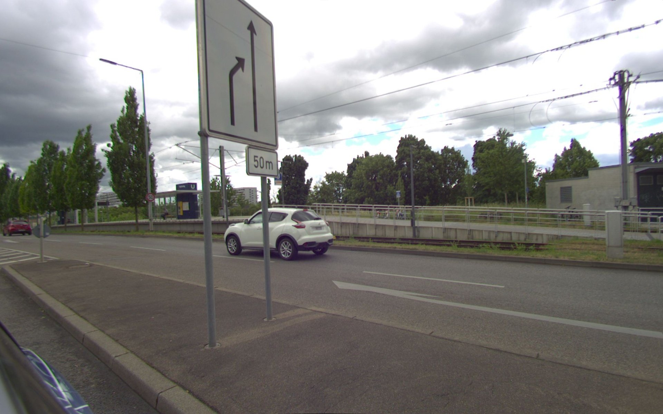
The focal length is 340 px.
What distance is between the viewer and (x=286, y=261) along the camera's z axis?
10.1 m

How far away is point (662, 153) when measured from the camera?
3920cm

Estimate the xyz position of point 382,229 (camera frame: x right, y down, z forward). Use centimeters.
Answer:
(312, 127, 1919)

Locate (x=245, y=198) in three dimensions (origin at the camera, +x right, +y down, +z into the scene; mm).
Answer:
(-12079, -1109, 51488)

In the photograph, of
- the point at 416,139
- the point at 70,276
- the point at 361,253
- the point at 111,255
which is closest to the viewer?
the point at 70,276

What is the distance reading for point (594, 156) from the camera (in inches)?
1551

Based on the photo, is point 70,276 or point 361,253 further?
point 361,253

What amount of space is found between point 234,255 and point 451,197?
39673mm

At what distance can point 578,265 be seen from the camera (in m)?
8.32

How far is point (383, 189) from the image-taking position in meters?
43.6

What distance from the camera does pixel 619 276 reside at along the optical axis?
6.97 meters

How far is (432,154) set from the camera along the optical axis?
4452cm

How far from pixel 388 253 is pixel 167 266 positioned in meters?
6.68

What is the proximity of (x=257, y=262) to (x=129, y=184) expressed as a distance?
1940 centimetres

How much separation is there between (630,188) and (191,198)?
1335 inches

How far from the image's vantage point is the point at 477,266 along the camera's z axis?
8.62m

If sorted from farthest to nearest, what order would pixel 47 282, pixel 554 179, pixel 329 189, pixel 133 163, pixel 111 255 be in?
pixel 329 189 → pixel 554 179 → pixel 133 163 → pixel 111 255 → pixel 47 282

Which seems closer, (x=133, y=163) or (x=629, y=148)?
(x=629, y=148)

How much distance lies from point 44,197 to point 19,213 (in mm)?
16993

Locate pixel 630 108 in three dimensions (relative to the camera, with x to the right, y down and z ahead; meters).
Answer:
(14.80, -4.61, 16.77)

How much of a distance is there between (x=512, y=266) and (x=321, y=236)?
482cm

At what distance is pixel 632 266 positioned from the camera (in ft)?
25.3
